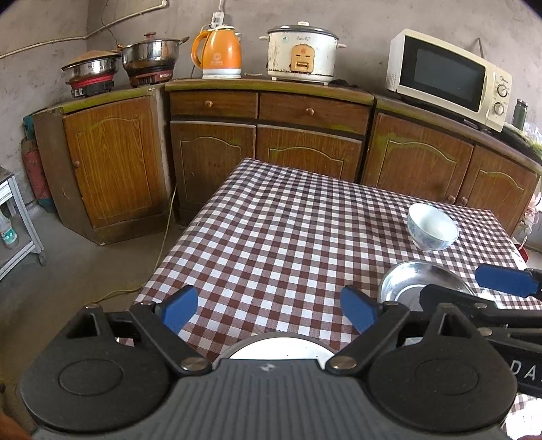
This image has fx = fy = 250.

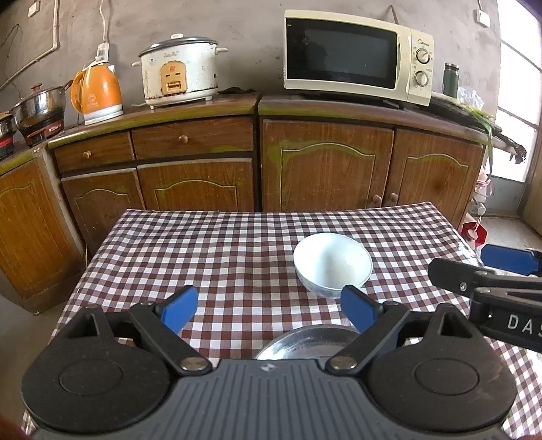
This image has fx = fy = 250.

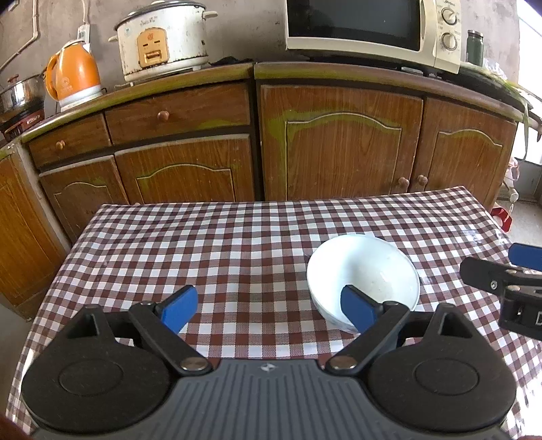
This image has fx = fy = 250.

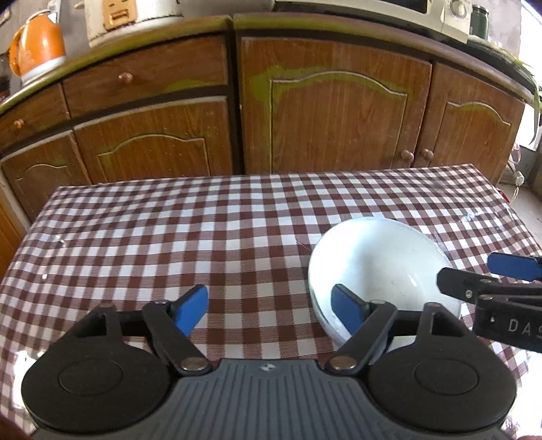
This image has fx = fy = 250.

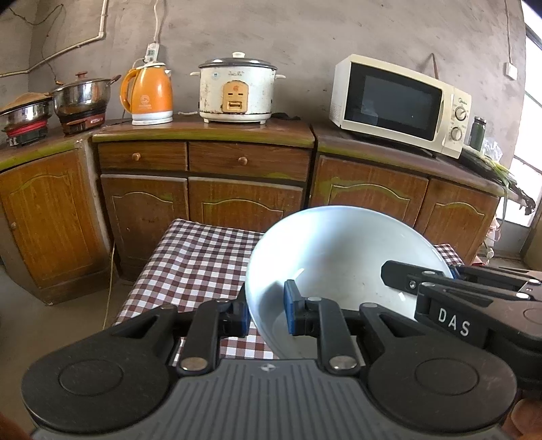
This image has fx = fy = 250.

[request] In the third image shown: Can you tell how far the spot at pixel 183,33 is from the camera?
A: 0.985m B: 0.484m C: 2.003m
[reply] B
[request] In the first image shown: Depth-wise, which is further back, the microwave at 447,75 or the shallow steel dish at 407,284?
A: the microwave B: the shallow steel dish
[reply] A
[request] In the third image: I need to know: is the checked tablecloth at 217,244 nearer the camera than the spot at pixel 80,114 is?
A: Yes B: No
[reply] A
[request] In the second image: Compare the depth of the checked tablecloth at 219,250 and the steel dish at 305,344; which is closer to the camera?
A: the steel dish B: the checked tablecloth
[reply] A
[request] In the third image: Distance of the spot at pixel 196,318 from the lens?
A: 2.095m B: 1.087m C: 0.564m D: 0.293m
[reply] D
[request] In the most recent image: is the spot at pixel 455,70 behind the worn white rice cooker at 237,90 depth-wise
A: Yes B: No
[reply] A
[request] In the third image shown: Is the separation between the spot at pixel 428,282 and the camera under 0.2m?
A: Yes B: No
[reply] B
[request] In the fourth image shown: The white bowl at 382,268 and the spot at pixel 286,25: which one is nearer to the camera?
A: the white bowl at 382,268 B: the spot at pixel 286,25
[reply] A
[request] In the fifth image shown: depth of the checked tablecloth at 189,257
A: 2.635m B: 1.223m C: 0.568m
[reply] C
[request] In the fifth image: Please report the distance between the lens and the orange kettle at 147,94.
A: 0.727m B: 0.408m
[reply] A
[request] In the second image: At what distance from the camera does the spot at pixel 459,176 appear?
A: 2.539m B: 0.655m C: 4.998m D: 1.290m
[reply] B
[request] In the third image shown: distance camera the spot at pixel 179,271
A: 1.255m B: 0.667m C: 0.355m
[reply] C
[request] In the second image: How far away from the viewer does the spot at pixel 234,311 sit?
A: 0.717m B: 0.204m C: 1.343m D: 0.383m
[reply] D
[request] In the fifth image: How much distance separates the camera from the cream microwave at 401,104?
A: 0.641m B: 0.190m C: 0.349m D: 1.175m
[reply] A
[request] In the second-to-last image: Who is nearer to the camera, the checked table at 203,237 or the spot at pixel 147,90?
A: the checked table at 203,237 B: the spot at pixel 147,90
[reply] A
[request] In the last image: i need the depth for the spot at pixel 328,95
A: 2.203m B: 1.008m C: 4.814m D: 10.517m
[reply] B
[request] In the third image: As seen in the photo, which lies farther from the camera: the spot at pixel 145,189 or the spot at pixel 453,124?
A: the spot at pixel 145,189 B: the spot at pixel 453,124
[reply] A
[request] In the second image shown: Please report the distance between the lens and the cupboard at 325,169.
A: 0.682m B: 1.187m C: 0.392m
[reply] A
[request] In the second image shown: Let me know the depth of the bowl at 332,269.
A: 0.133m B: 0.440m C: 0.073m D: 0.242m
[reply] B
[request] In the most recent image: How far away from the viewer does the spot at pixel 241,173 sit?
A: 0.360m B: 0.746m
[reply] B
